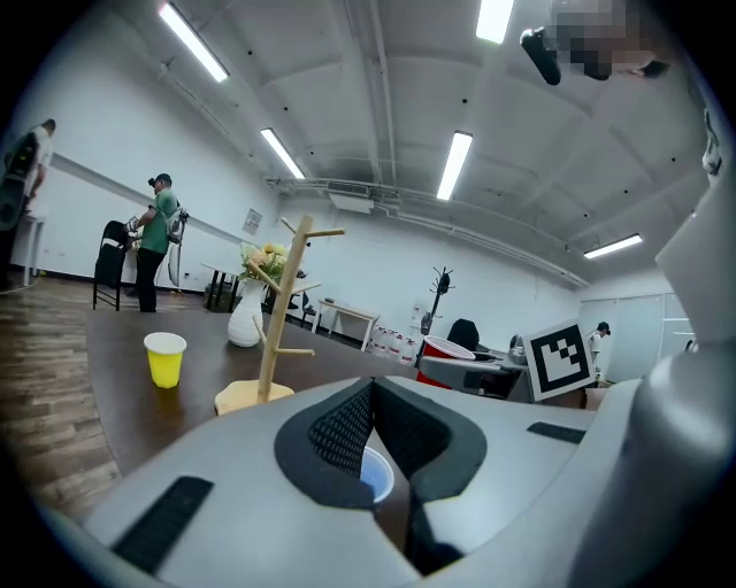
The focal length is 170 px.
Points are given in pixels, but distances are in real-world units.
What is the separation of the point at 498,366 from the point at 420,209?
12.653ft

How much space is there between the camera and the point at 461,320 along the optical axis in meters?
3.04

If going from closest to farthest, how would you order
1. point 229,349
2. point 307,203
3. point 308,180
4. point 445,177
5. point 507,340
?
1. point 229,349
2. point 445,177
3. point 507,340
4. point 308,180
5. point 307,203

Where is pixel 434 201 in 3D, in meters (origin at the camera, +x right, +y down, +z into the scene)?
(1.281, -1.785, 3.146)

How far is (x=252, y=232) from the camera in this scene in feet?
11.73

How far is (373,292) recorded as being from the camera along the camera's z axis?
3514mm

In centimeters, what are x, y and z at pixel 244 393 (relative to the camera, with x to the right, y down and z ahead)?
(-22.3, 18.3, 24.3)

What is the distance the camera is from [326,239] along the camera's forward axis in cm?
383.9

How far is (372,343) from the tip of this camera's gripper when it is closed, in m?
3.08

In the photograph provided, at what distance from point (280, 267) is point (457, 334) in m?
3.25

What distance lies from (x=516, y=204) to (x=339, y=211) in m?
3.88

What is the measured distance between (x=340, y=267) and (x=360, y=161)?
7.072 ft

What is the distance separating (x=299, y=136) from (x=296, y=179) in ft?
3.71

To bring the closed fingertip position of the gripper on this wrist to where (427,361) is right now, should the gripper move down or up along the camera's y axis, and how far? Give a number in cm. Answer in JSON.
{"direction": "down", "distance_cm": 3.0}

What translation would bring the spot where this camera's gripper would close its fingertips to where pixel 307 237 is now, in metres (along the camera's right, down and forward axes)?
(-0.102, -0.134, 0.137)

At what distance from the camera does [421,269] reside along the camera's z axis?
3.42m

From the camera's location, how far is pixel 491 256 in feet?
10.61

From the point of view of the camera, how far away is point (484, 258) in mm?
3252

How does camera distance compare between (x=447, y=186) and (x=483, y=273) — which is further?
(x=483, y=273)

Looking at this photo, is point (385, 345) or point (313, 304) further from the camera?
point (313, 304)

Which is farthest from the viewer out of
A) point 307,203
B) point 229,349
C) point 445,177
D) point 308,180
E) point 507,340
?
point 307,203

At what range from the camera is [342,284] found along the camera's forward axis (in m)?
3.64

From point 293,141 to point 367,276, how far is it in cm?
295.4

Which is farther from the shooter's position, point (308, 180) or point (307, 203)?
point (307, 203)

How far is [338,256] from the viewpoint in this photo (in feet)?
12.27

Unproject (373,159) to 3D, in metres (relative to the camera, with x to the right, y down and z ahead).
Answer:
(0.053, -2.199, 2.498)

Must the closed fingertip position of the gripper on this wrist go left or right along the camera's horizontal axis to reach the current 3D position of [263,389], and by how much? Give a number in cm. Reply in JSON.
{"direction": "left", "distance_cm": 17.9}
